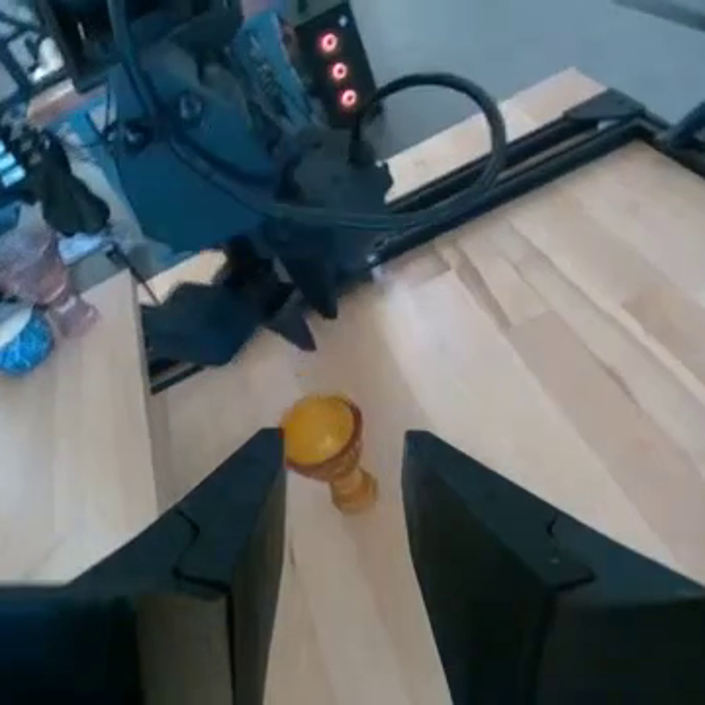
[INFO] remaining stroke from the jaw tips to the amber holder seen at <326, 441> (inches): 12.0
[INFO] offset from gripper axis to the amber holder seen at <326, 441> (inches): right 0.6 / down 6.5
